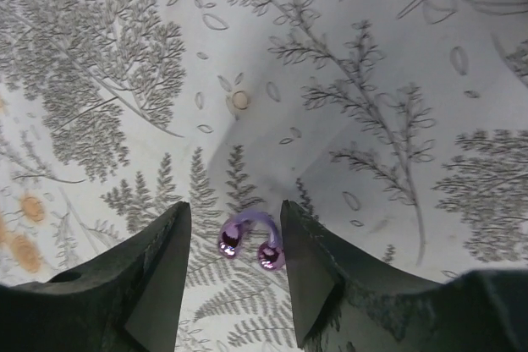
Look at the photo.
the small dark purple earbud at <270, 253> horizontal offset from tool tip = Right 1.5 centimetres
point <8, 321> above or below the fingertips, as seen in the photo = Below
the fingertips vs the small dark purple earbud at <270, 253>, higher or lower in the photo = Higher
